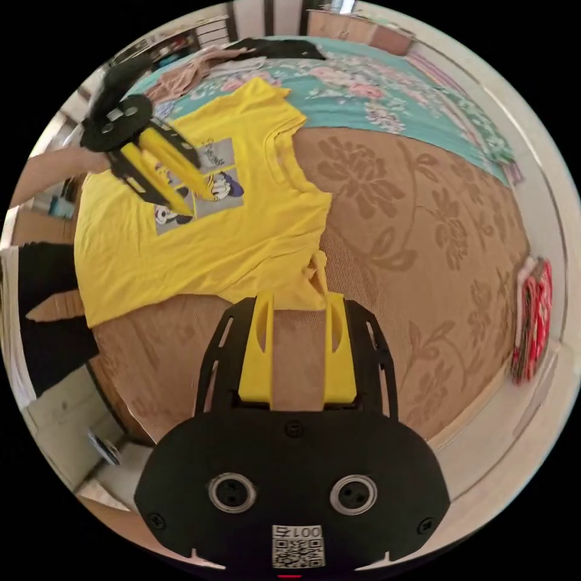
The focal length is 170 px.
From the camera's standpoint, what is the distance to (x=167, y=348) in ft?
0.927

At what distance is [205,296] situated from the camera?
28.7 cm

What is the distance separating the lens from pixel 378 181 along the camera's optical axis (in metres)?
0.284

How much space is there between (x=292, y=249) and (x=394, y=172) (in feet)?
1.047

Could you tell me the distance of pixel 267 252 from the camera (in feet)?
0.899

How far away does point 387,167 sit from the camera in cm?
28.5

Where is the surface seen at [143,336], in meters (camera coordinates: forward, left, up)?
(0.278, 0.313, -0.085)

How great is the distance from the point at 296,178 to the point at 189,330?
34.3 centimetres

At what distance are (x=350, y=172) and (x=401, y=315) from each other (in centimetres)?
30.8

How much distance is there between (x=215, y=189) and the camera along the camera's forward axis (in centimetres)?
26.0

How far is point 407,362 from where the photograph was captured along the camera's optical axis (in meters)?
0.308

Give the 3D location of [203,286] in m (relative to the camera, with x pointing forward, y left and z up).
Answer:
(0.270, 0.149, 0.017)

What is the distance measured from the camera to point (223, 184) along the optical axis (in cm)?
26.0

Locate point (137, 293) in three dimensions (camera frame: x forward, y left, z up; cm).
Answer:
(26.0, 30.6, 0.6)

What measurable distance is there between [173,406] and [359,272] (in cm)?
48.8

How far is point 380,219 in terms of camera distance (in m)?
0.287

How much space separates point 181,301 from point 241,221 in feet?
0.604

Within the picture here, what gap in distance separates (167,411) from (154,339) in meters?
0.181
